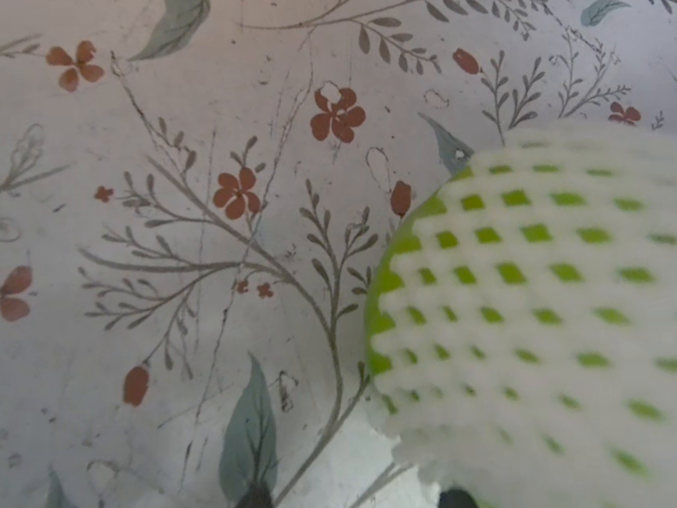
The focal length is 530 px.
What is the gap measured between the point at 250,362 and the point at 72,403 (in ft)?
0.128

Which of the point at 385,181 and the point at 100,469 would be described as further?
the point at 385,181

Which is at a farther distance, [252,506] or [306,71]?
[306,71]

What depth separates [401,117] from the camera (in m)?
0.149

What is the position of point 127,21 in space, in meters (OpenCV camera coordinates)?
(-0.054, -0.056, 0.134)

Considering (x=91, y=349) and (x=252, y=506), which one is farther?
(x=91, y=349)

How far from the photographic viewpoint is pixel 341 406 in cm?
13.6

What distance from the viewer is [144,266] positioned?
12.9 centimetres

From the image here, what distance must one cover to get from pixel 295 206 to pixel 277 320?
28 millimetres

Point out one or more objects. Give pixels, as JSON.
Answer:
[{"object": "net", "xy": [585, 309]}]

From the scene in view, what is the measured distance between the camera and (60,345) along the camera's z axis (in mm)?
123

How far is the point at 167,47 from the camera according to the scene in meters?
0.136

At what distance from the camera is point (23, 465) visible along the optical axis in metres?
0.119

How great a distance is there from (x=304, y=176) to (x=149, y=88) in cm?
4.4

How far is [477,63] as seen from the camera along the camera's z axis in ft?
0.518

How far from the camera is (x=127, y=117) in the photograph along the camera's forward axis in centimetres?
13.2

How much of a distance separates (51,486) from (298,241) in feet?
0.242

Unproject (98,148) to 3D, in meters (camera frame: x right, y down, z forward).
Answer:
(-0.058, -0.024, 0.129)
